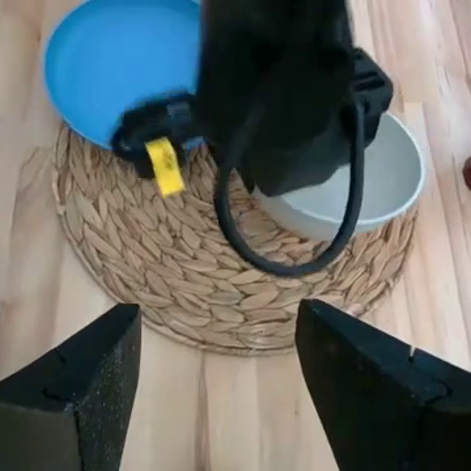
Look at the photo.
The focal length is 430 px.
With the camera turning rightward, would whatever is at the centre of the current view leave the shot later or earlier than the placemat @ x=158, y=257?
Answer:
later
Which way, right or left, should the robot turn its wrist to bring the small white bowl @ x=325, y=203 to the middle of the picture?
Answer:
right
